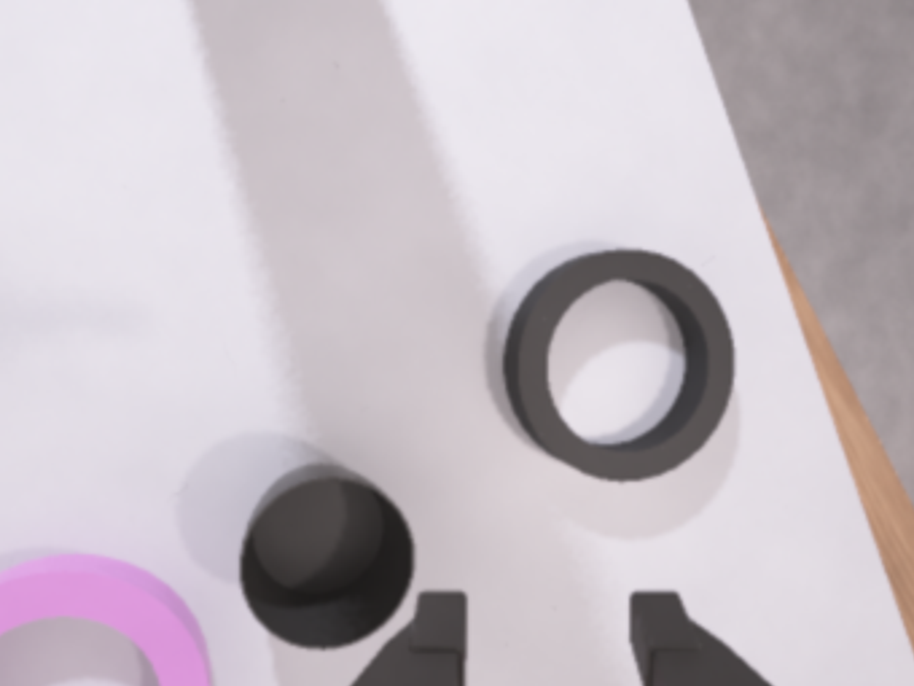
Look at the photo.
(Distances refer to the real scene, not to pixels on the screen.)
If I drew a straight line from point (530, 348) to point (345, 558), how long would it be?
~0.119 m

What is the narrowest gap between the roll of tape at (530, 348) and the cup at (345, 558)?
~0.068 m

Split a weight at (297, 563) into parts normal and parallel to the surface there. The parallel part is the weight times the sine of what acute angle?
~0 deg

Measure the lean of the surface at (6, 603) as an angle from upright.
~90 deg

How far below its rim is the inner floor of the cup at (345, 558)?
~0.050 m

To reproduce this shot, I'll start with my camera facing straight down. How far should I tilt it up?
~13 deg

